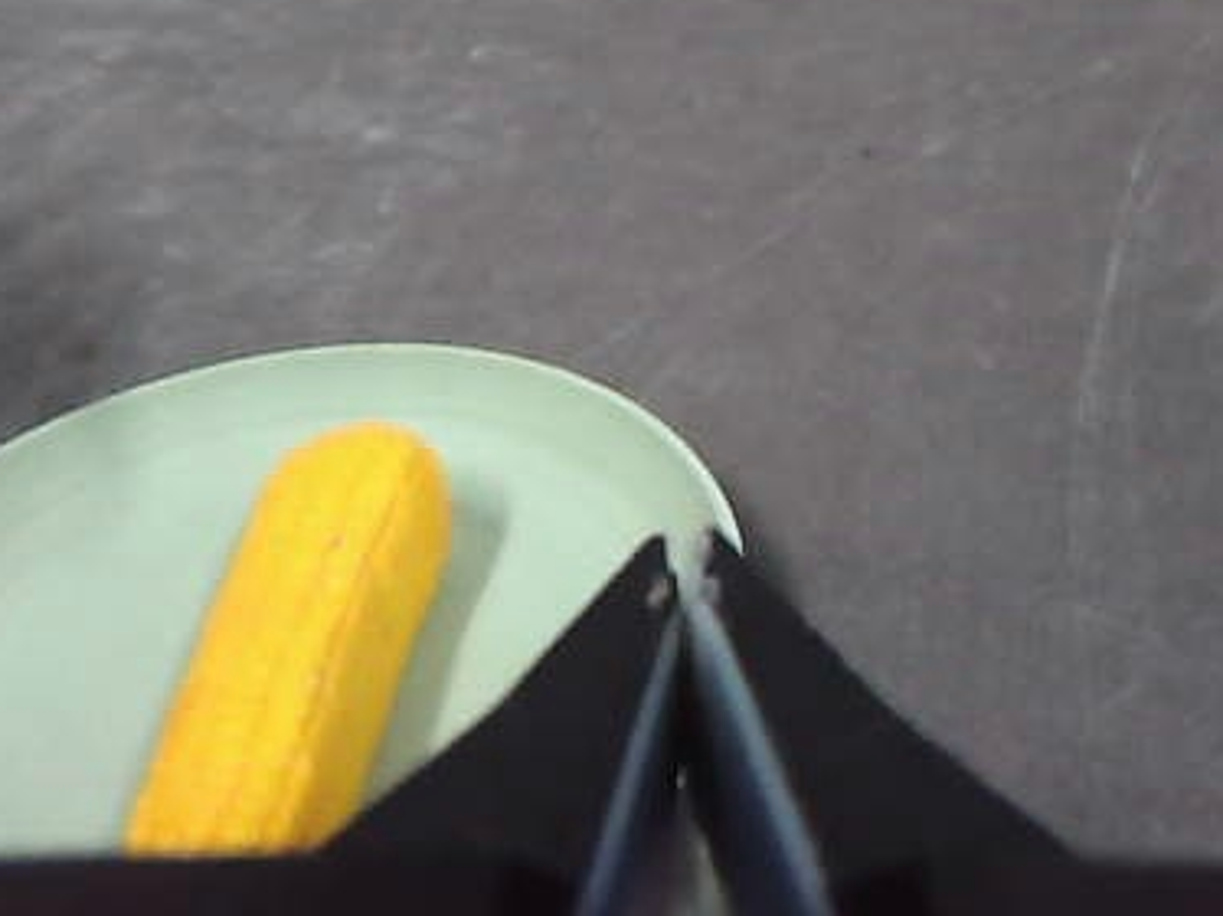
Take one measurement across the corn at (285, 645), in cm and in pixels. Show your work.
True span ≈ 4.1 cm
Opposite edges: (207, 615), (398, 690)
Apparent span = √((398 − 207)² + (690 − 615)²) = 205 px
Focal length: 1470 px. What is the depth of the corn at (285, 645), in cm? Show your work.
Distance = focal length × true span / apparent span = 1470 × 4.1 / 205 = 29.4 cm
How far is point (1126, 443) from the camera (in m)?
0.377
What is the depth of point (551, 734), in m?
0.092
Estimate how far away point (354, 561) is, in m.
0.296
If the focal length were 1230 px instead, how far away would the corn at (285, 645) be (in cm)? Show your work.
Distance = focal length × true span / apparent span = 1230 × 4.1 / 205 = 24.6 cm
